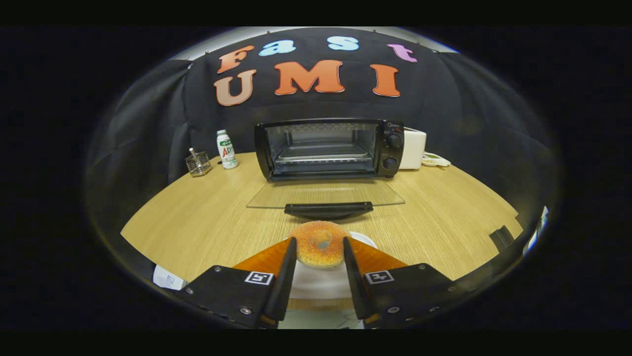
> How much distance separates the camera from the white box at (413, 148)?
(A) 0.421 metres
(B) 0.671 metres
(A)
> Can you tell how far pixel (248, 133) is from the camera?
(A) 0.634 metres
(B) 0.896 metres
(B)
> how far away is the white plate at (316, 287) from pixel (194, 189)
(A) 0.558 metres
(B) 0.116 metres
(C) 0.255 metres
(A)
